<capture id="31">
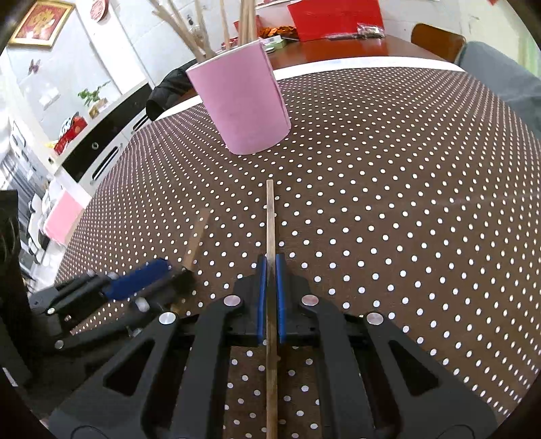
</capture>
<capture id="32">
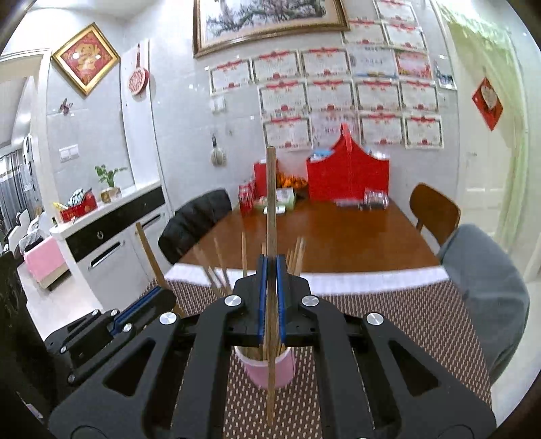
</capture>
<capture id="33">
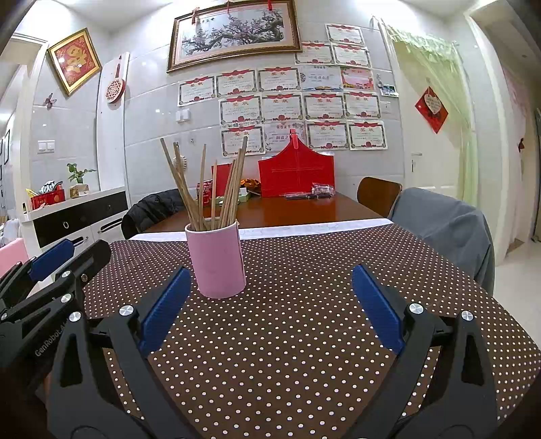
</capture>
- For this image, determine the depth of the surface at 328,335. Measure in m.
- Around 0.199 m
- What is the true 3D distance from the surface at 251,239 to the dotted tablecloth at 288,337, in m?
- Around 0.329 m
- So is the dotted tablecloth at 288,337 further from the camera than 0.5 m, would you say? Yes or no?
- No
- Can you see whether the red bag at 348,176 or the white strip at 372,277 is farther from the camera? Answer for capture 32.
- The red bag
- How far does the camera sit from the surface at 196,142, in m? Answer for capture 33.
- Around 1.282 m
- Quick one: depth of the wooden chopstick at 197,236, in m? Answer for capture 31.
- Around 0.167 m
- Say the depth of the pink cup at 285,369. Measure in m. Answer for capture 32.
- Around 0.228 m
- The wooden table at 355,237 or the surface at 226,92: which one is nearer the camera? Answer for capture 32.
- The wooden table at 355,237
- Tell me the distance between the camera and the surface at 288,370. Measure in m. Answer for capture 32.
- Around 0.237 m
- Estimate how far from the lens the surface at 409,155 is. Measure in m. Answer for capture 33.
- Around 1.250 m
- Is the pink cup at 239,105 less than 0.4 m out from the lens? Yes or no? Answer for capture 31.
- Yes
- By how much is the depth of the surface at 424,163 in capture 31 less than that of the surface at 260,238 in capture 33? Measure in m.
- 0.388 m
